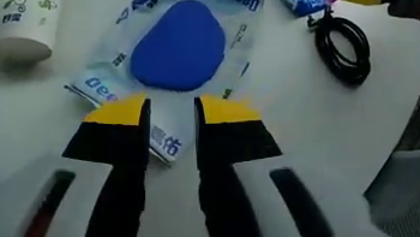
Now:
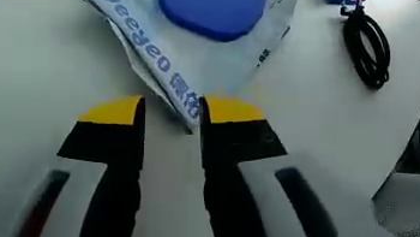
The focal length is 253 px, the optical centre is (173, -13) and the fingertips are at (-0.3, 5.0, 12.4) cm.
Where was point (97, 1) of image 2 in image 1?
[83, 89]
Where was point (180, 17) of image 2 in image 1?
[152, 80]
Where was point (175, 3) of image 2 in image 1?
[145, 70]
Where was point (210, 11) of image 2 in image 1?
[176, 68]
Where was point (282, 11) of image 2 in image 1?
[242, 48]
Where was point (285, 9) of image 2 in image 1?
[245, 44]
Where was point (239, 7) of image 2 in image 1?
[201, 56]
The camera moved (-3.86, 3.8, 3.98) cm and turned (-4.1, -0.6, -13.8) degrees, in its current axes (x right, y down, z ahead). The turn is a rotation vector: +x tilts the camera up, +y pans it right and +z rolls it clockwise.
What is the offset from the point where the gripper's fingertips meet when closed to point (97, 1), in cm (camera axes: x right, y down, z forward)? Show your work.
Same point in image 1: (83, 89)
Lens distortion: too large to triangulate
Depth ≈ 13.2 cm
Right of the camera ≈ -4.1 cm
Down from the camera ≈ 0.8 cm
Offset = (right, down, depth) - fingertips = (-4.1, 0.8, 13.2) - (-0.3, 5.0, 12.4) = (-3.8, -4.2, 0.8) cm
Between the fingers? no
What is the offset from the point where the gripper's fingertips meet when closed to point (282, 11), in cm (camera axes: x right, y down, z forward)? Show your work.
Same point in image 1: (242, 48)
Lens distortion: too large to triangulate
Depth ≈ 21.0 cm
Right of the camera ≈ 9.7 cm
Down from the camera ≈ 2.2 cm
Offset = (right, down, depth) - fingertips = (9.7, 2.2, 21.0) - (-0.3, 5.0, 12.4) = (10.0, -2.8, 8.6) cm
Between the fingers? no
